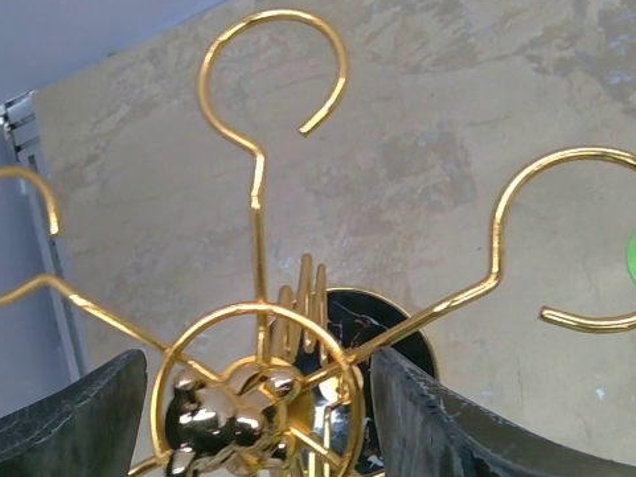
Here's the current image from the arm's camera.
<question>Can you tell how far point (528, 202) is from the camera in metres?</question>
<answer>0.447 m.</answer>
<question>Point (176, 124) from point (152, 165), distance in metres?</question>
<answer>0.048 m.</answer>
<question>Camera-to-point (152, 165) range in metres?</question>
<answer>0.513 m.</answer>
